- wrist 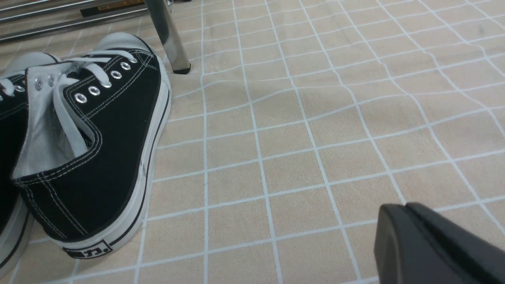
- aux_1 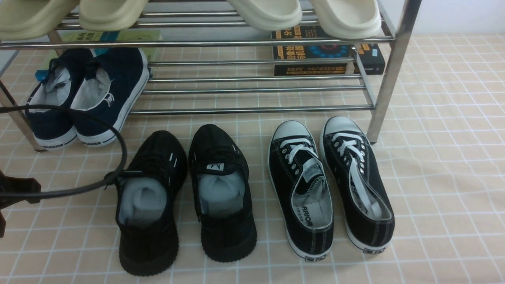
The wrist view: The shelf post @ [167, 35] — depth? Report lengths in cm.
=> 41.4
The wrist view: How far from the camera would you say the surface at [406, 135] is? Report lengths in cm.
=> 31.9
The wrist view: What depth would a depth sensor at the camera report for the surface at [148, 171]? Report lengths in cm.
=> 32.7
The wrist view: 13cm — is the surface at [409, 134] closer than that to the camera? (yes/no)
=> no
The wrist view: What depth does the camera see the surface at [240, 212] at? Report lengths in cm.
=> 29.3
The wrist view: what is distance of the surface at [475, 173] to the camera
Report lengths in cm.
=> 28.0
